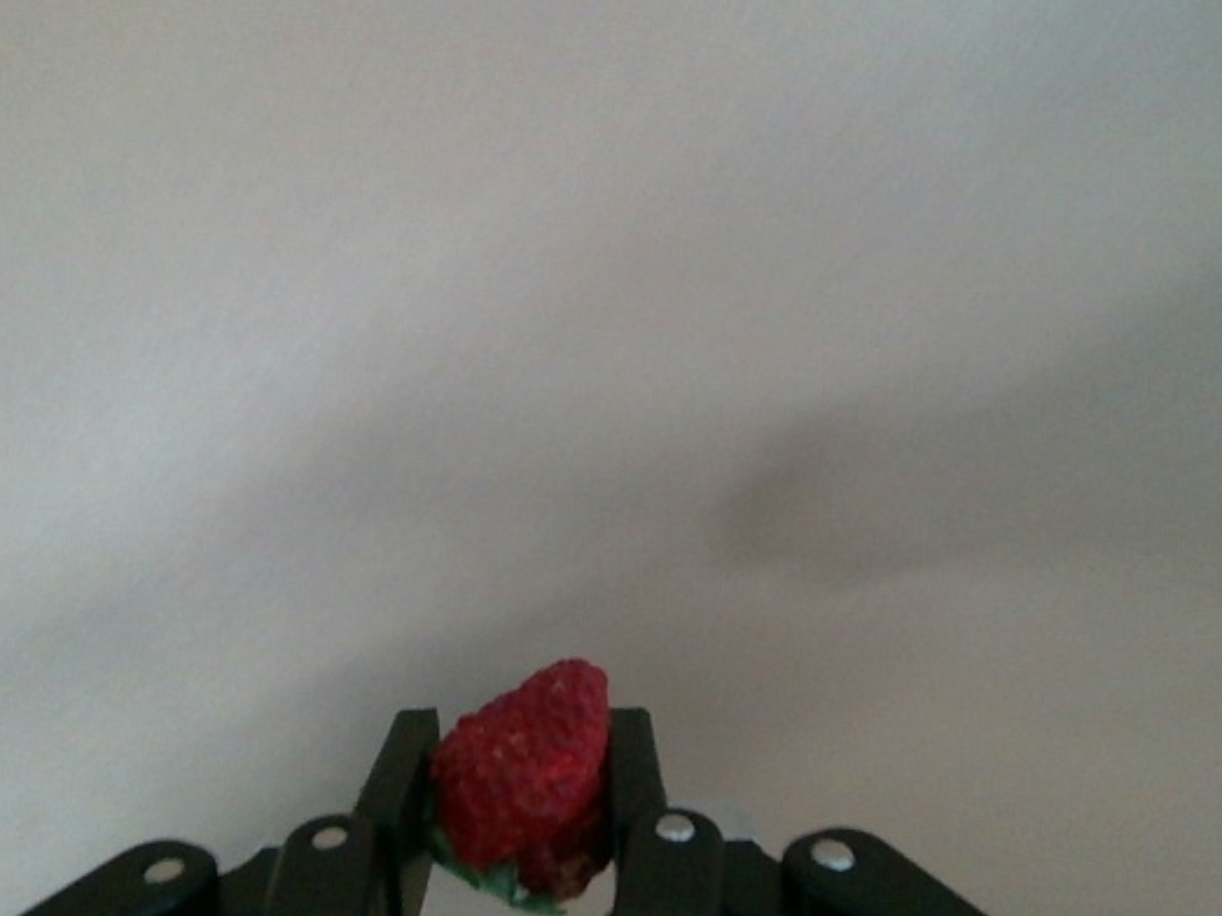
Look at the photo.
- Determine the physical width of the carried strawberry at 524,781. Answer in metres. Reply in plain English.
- The span of the carried strawberry at 524,781 from edge to edge is 0.027 m.
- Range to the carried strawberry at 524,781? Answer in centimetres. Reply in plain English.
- The camera is separated from the carried strawberry at 524,781 by 13.3 cm.
